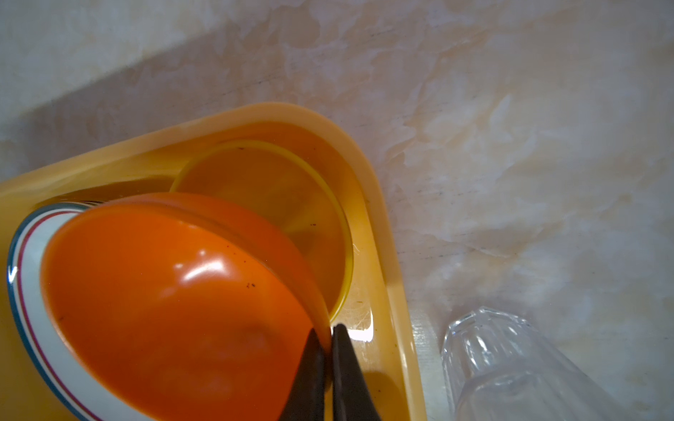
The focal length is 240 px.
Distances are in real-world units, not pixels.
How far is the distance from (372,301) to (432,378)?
7.4cm

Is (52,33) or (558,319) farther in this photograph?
(52,33)

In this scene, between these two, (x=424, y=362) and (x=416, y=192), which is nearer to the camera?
(x=416, y=192)

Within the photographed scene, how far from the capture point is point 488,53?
0.471 ft

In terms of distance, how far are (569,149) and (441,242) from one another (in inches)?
3.49

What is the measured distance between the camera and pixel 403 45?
0.150m

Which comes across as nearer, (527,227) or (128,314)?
(128,314)

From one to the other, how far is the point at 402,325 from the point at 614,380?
0.175 meters

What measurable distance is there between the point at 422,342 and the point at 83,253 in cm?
20.5

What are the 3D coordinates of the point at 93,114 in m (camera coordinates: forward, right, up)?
(0.200, -0.214, 0.079)

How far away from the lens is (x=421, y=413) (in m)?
0.118

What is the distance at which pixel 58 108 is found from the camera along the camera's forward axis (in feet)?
0.674

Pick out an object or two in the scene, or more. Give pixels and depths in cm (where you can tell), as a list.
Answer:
- plastic bin (365, 175): 9.9 cm
- yellow bowl (277, 205)
- glossy orange bowl (172, 301): 11.6 cm

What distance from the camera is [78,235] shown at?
8.3 cm

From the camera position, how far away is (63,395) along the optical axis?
216 millimetres

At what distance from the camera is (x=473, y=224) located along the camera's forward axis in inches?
6.51

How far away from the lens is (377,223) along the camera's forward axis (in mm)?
102

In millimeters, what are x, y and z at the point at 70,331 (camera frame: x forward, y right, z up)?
(95, -108, -46)
